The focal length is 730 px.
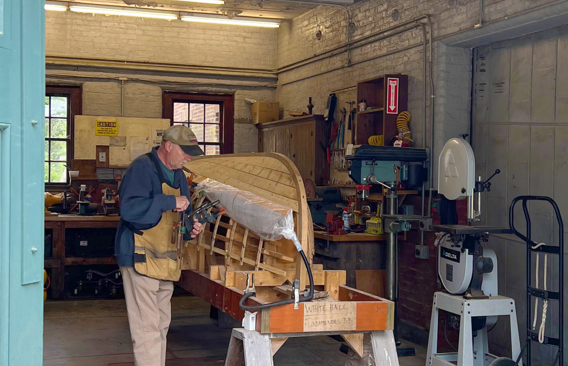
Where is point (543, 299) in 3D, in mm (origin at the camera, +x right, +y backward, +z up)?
(1798, -4991, -806)

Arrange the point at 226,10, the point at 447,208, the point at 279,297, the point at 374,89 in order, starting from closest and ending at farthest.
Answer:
the point at 279,297, the point at 447,208, the point at 374,89, the point at 226,10

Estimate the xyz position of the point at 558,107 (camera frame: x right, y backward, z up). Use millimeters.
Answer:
(2117, -5607, 582)

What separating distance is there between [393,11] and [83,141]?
4516mm

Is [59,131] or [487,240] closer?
[487,240]

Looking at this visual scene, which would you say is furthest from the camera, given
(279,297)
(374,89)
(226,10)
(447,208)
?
(226,10)

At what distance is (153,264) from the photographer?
448 centimetres

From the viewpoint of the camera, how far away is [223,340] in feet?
22.1

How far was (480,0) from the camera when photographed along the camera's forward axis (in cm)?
620

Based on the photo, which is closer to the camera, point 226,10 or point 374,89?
point 374,89

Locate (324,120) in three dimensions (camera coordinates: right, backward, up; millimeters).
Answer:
(510, -9288, 790)

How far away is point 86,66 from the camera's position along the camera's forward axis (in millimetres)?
10705

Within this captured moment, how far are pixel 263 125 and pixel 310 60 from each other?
4.99 ft

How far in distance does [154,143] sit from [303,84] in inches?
89.4

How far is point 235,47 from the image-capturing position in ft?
37.5

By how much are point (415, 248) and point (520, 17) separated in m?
2.19

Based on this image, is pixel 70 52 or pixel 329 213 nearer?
pixel 329 213

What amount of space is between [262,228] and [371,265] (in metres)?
2.44

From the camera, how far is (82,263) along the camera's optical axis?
8690mm

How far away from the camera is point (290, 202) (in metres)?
4.88

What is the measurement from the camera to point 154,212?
174 inches

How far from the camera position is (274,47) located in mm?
11553

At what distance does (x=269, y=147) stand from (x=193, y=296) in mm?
2834
